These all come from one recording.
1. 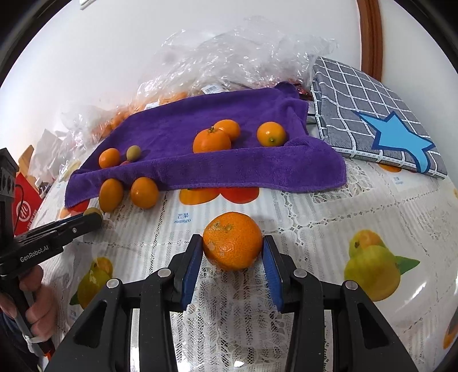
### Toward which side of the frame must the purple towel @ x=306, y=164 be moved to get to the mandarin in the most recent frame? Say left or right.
Left

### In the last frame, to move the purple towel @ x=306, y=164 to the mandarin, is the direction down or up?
Down

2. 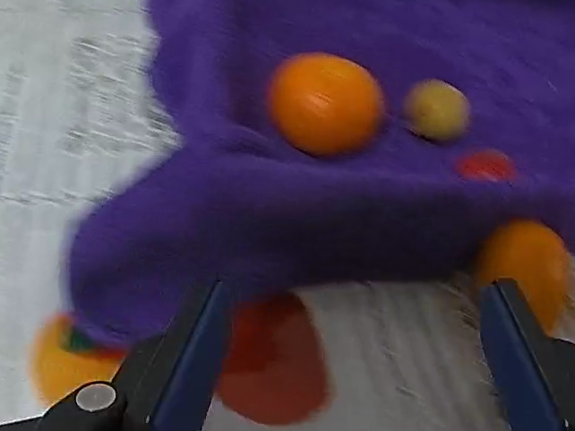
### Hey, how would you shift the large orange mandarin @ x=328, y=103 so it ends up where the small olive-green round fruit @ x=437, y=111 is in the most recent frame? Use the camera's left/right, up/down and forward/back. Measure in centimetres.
Right 4.3 centimetres, then down 0.1 centimetres, then forward 3.0 centimetres

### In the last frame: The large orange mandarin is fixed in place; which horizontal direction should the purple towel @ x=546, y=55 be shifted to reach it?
Left

